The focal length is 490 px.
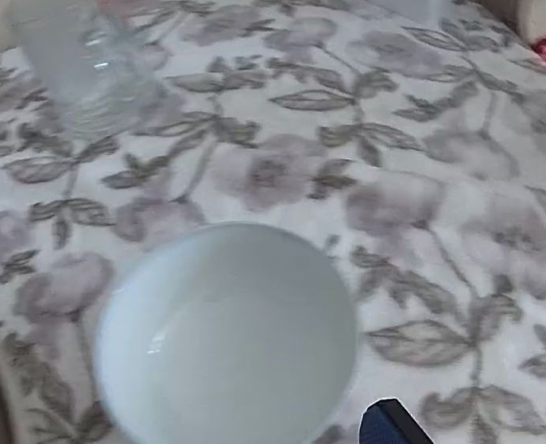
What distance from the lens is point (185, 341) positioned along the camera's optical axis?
0.232m

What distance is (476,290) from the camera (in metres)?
0.255

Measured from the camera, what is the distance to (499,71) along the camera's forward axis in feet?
1.182

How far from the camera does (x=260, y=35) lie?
412 mm

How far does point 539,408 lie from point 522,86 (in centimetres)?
24.8

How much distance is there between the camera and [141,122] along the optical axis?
1.179ft

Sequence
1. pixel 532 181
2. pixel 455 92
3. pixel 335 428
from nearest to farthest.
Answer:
pixel 335 428
pixel 532 181
pixel 455 92

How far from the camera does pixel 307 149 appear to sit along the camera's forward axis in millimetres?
325

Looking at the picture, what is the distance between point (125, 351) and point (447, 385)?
0.527ft

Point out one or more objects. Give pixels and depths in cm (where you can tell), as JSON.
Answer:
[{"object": "round white bowl", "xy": [223, 344], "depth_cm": 23.2}, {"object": "clear glass mug", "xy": [84, 53]}]

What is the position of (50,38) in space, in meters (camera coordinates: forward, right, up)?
(0.284, -0.141, 0.126)

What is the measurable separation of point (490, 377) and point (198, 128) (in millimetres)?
253

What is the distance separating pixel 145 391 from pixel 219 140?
0.615 feet

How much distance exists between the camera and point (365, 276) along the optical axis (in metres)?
0.267

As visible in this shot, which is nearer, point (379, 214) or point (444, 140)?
point (379, 214)

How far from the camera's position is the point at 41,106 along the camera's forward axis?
39.3 cm

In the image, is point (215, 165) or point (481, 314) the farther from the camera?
point (215, 165)

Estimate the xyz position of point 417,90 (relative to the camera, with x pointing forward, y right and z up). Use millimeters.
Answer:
(352, 113, 99)
